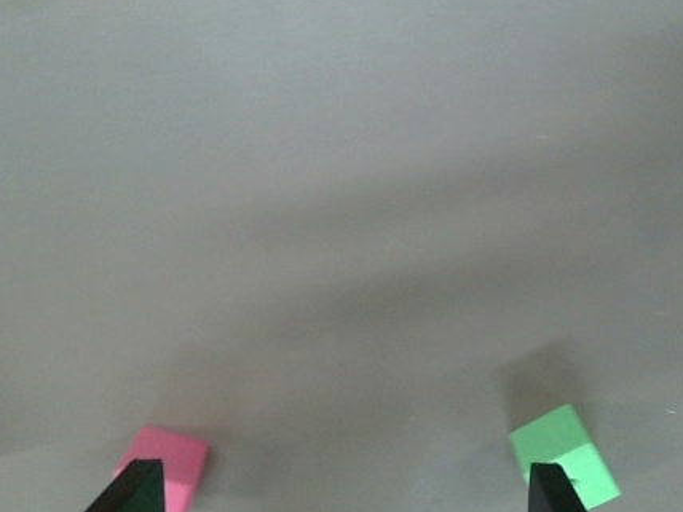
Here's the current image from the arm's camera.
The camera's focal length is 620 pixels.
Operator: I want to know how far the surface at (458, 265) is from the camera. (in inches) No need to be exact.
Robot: Approx. 20in.
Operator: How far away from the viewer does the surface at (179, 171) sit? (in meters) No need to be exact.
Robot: Approx. 0.48m.
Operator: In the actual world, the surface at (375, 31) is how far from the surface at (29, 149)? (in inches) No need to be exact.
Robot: Approx. 11in.
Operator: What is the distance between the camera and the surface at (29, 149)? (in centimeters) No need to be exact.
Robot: Approx. 48cm.
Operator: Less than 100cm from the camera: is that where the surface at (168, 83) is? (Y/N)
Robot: Y.
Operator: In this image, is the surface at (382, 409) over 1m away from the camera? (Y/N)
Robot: N.
